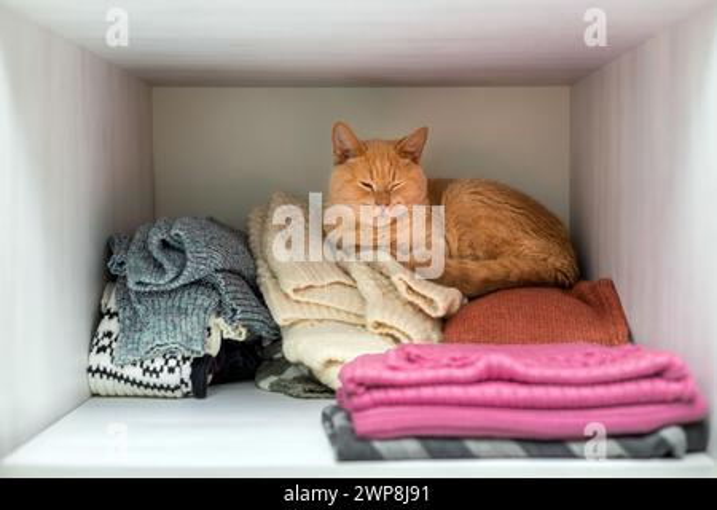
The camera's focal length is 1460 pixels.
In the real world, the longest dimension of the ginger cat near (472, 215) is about 0.38 meters.
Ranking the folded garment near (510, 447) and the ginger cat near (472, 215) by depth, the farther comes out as the ginger cat.
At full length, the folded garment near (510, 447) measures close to 0.38 meters.
